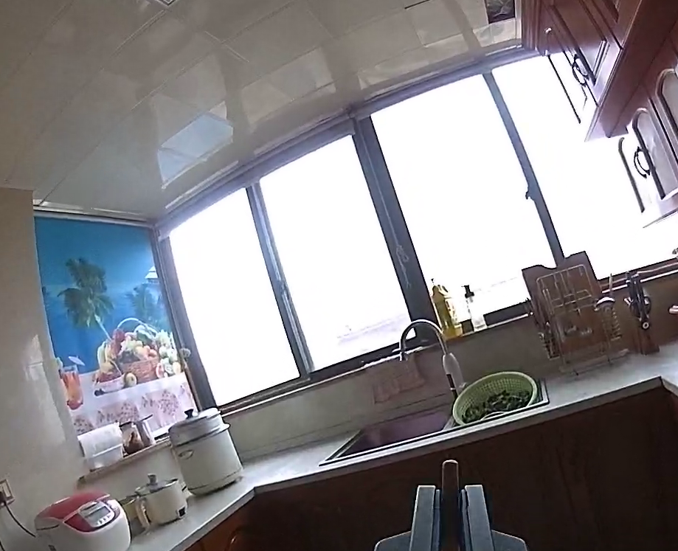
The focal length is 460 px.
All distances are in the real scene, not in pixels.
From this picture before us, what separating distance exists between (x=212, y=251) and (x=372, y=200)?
0.974 metres

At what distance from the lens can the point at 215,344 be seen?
2.528m

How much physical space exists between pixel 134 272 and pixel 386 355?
1.471 m

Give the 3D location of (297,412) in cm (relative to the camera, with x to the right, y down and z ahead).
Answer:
(-21.0, 64.2, 210.8)

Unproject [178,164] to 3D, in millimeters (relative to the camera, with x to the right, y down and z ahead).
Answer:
(-847, -600, 2226)

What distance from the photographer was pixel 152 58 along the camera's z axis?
4.491 feet

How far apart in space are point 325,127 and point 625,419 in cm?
192.8

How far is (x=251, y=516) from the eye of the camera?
4.723ft

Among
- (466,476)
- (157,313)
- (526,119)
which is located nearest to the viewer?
(466,476)

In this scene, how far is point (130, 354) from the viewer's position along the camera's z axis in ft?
7.028

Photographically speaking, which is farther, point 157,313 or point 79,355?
point 157,313

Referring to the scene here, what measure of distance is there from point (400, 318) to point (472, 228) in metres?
0.536

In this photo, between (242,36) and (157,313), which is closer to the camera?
(242,36)

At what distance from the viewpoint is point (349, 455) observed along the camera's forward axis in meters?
1.456

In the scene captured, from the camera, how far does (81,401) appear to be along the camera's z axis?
174.1 cm

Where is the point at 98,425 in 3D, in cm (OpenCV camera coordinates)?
(-112.0, 58.2, 177.3)

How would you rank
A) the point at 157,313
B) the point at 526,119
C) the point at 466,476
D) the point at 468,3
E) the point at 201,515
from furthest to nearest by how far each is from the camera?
the point at 157,313 > the point at 526,119 > the point at 468,3 > the point at 201,515 > the point at 466,476

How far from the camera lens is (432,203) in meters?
2.102

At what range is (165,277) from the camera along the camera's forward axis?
2.592 meters

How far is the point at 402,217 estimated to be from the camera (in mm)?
2134

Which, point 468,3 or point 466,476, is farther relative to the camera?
point 468,3

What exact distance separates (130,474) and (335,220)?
4.967 ft

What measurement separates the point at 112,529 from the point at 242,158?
1918 millimetres
